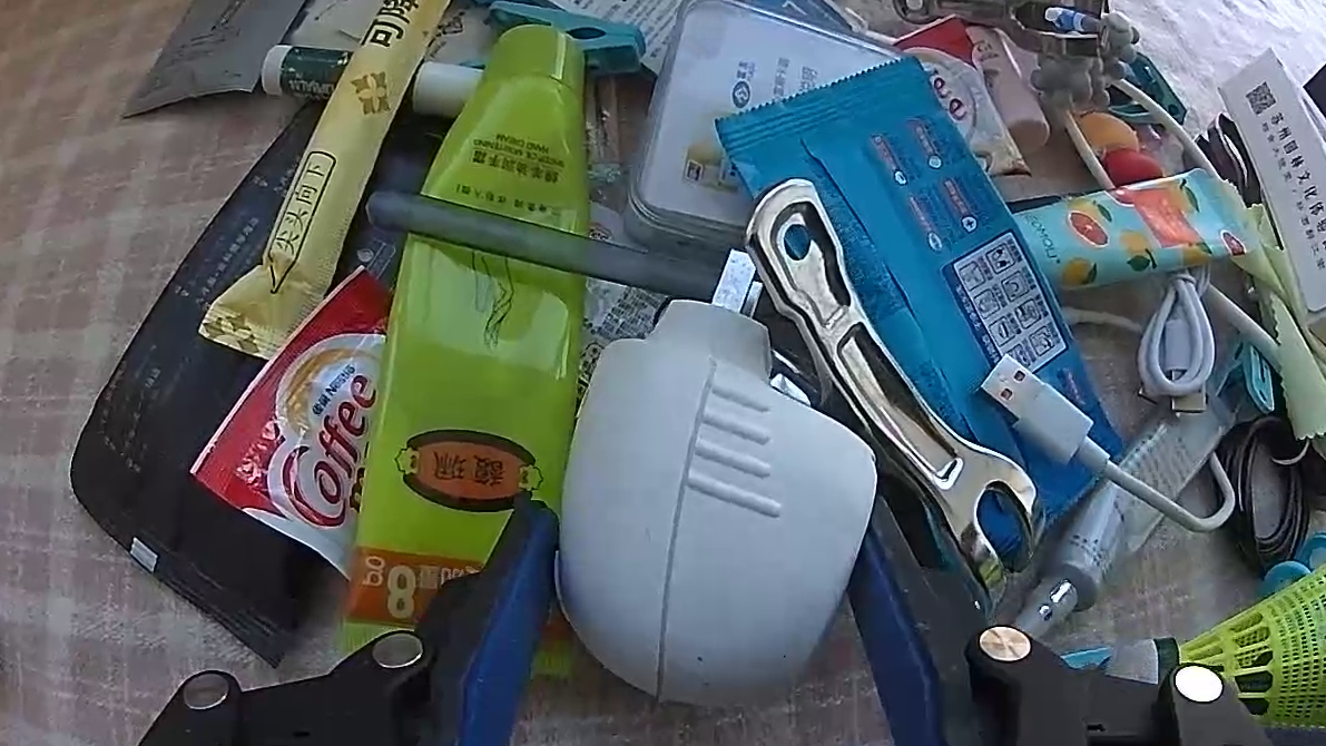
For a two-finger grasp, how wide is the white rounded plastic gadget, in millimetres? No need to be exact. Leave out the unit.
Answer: 47
